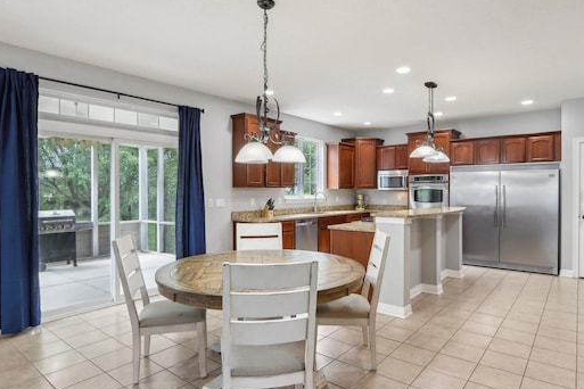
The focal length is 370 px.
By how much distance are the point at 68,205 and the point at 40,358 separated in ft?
5.28

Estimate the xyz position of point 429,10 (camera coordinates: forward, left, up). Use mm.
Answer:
(2593, -1004, 1337)

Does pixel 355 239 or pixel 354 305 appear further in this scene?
pixel 355 239

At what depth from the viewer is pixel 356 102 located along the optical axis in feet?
17.9

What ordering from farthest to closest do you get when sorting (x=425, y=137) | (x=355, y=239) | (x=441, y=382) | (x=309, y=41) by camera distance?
1. (x=425, y=137)
2. (x=355, y=239)
3. (x=309, y=41)
4. (x=441, y=382)

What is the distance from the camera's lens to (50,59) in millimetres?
3676

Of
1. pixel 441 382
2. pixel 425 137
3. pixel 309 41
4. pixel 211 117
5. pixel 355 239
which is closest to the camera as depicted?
pixel 441 382

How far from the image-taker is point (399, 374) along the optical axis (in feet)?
8.44

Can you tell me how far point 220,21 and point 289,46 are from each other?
703 millimetres

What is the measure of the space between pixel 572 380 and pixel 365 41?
9.76 ft

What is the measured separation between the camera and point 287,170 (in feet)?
19.7

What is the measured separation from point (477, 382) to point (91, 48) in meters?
4.16

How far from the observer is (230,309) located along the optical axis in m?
1.77

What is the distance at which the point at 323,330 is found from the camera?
342 centimetres

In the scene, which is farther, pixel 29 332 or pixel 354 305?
pixel 29 332

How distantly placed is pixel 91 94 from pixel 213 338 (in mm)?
2767

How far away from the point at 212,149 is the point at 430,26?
3194mm

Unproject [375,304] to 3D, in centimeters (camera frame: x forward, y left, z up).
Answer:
(259, -59, -77)

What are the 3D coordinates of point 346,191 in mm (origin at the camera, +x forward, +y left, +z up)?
(7964, -1197, 67)

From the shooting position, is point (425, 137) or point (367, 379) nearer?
point (367, 379)

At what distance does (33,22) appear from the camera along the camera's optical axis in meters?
2.95

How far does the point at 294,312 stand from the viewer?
1.80m

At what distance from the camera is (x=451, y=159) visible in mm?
6390
